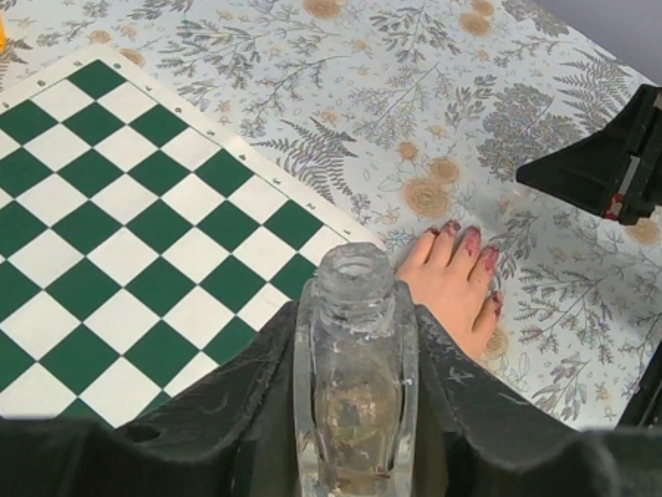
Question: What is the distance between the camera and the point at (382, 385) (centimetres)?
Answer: 11.0 cm

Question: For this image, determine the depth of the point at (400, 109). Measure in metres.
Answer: 0.624 m

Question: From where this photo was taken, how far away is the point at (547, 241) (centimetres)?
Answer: 56.9 cm

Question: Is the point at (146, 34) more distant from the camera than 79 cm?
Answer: no

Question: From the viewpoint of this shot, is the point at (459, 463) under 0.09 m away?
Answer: yes

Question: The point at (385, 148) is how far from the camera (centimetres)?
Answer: 59.1 cm

